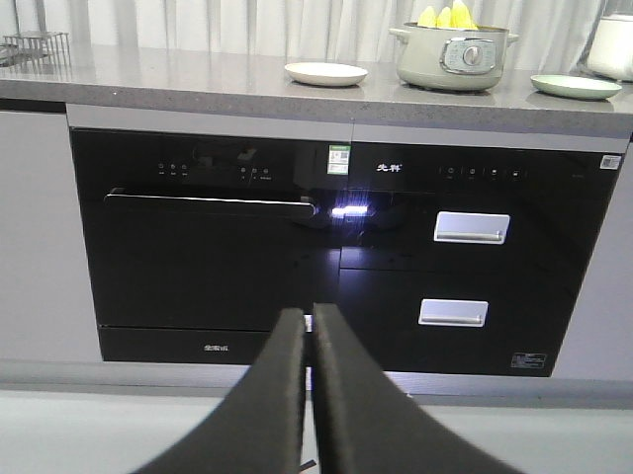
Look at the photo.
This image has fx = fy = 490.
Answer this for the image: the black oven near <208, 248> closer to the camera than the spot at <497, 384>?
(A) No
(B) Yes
(B)
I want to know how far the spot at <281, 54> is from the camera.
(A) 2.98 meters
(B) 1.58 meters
(B)
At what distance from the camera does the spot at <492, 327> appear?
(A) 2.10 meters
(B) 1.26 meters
(B)
